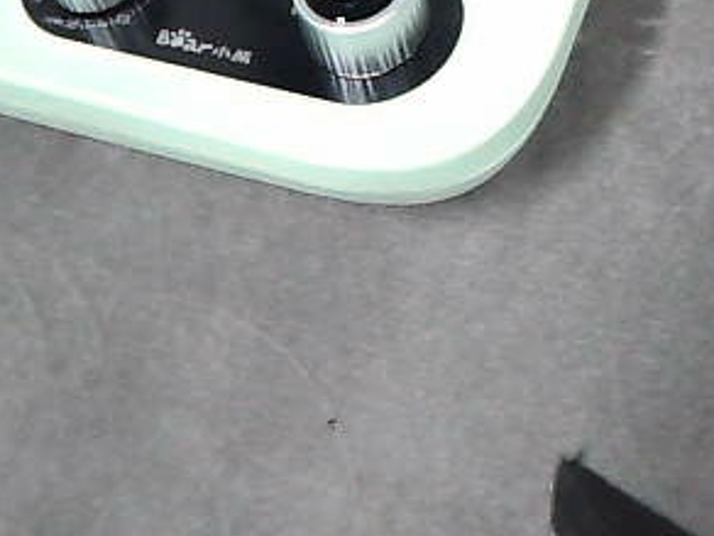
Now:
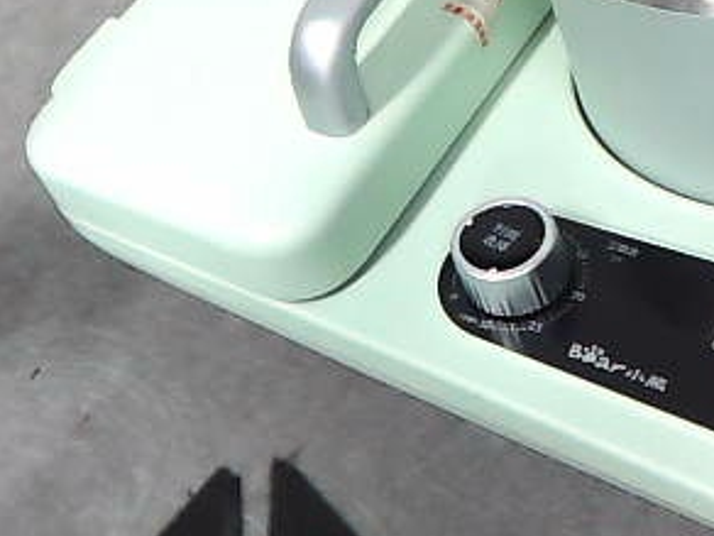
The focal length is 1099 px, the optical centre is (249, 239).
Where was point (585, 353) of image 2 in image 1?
[173, 38]
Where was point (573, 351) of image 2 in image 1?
[161, 37]
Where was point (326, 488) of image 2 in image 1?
out of view
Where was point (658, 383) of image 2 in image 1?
[244, 56]
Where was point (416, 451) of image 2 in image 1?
[32, 178]
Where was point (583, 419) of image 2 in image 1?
[176, 105]
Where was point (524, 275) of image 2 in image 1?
out of view
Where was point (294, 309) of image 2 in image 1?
out of view
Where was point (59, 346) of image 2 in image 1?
out of view
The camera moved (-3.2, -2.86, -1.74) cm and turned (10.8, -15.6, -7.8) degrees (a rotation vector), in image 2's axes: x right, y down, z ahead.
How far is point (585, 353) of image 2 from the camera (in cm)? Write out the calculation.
Match in image 1: (173, 38)
Lens distortion: small
Corrected for the turn = (173, 38) rotated by (-10.8, 15.6, 7.8) degrees = (488, 258)
Shift in x = 488 - 585 = -97 px
Pixels from centre = 488 - 249 = 239 px
Depth = (focal length × move right - pixels from centre × move ahead) / shift = (1099 × (-3.2) - 239 × (-1.74)) / (-97) = (-3516.8 - (-415.86)) / (-97) = -3100.94 / (-97) = 32.0 cm
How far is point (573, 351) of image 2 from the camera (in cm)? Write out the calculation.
Match in image 1: (161, 37)
Lens distortion: small
Corrected for the turn = (161, 37) rotated by (-10.8, 15.6, 7.8) degrees = (476, 256)
Shift in x = 476 - 573 = -97 px
Pixels from centre = 476 - 249 = 227 px
Depth = (focal length × move right - pixels from centre × move ahead) / shift = (1099 × (-3.2) - 227 × (-1.74)) / (-97) = (-3516.8 - (-394.98)) / (-97) = -3121.82 / (-97) = 32.2 cm
